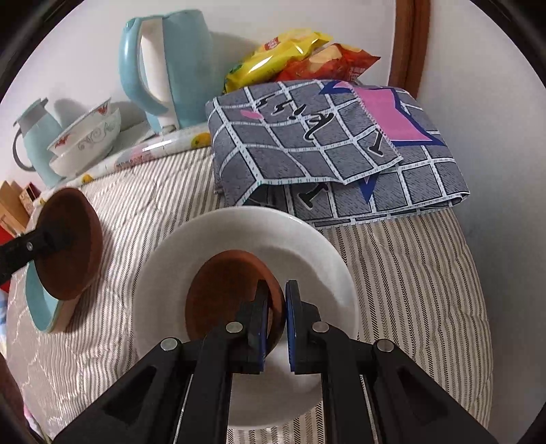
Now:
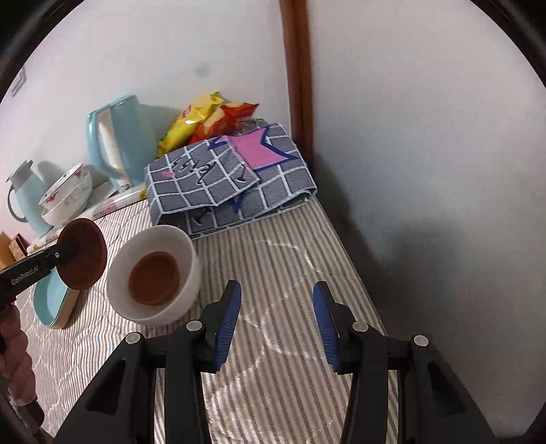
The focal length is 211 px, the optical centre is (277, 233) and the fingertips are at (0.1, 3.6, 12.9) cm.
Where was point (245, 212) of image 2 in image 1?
[379, 203]
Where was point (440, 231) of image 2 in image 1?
out of view
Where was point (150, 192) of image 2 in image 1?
[222, 137]
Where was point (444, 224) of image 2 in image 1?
out of view
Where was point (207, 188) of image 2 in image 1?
[324, 150]
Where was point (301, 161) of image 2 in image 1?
[448, 150]
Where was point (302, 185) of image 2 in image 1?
[458, 187]
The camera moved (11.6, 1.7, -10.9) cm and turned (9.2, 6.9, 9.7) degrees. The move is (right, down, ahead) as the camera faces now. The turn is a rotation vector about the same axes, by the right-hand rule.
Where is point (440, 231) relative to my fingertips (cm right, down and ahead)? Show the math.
In image 1: out of view, so can't triangulate
Depth: about 21.2 cm
Right of the camera: about 21.0 cm
Down from the camera: about -0.3 cm
Offset = (right, down, depth) - fingertips = (21.0, -0.3, 21.2) - (0.1, 3.6, 12.9) = (20.9, -3.9, 8.3) cm
Is that point where the fingertips would close? no
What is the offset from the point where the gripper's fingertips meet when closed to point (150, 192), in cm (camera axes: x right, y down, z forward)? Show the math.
In image 1: (222, 137)
Lens distortion: too large to triangulate
Depth: about 27.3 cm
Right of the camera: about -19.2 cm
Down from the camera: about -6.1 cm
Offset = (right, down, depth) - fingertips = (-19.2, -6.1, 27.3) - (0.1, 3.6, 12.9) = (-19.3, -9.7, 14.4) cm
Is that point where the fingertips would close? no
